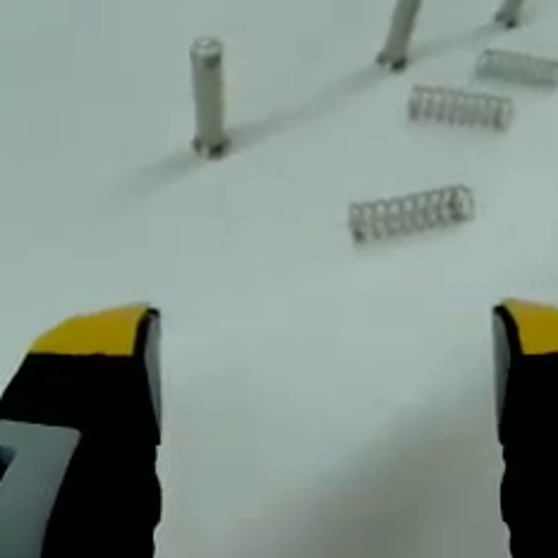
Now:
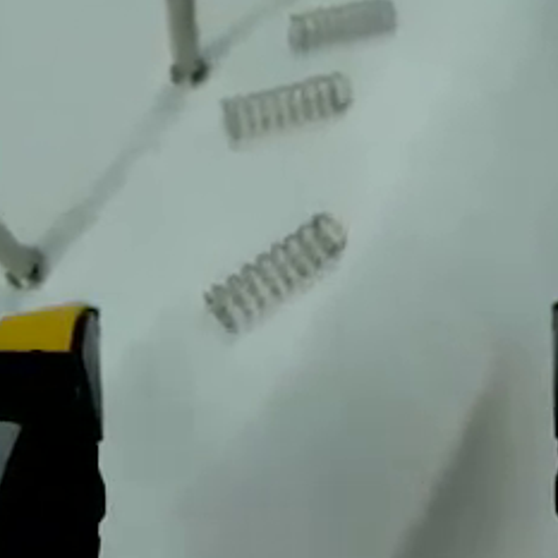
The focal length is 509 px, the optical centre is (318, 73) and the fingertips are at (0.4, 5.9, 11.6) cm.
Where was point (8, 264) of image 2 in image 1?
[203, 131]
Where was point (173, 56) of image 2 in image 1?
[385, 41]
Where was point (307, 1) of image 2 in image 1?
[498, 44]
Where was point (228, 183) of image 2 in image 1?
[395, 147]
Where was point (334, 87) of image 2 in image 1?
[501, 108]
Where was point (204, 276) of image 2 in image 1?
[354, 195]
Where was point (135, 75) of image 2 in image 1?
[345, 50]
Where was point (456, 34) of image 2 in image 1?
out of view
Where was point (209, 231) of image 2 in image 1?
[370, 169]
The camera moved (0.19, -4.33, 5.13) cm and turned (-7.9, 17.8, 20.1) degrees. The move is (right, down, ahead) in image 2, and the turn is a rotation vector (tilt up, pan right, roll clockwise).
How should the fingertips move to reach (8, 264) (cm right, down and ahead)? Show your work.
Same point in image 1: (203, 131)
Lens distortion: too large to triangulate
Depth ≈ 13.6 cm
Right of the camera ≈ -10.2 cm
Down from the camera ≈ 6.3 cm
From the fingertips = (right, down, depth) - fingertips = (-10.2, 6.3, 13.6) - (0.4, 5.9, 11.6) = (-10.6, 0.4, 2.0) cm
Between the fingers? no
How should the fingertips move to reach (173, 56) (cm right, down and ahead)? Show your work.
Same point in image 1: (385, 41)
Lens distortion: small
Corrected for the turn = (385, 41) rotated by (7.9, -17.8, -20.1) degrees = (200, -24)
Disparity in y = -24 - 56 = -80 px
Pixels from centre = -24 - 73 = -97 px
Depth = (focal length · move down - pixels from centre · move ahead) / disparity = (509 · (-4.33) - (-97) · 5.13) / (-80) = (-2203.97 - (-497.61)) / (-80) = -1706.36 / (-80) = 21.3 cm
Right of the camera ≈ -6.2 cm
Down from the camera ≈ -0.8 cm
From the fingertips = (right, down, depth) - fingertips = (-6.2, -0.8, 21.3) - (0.4, 5.9, 11.6) = (-6.6, -6.7, 9.7) cm
Between the fingers? no
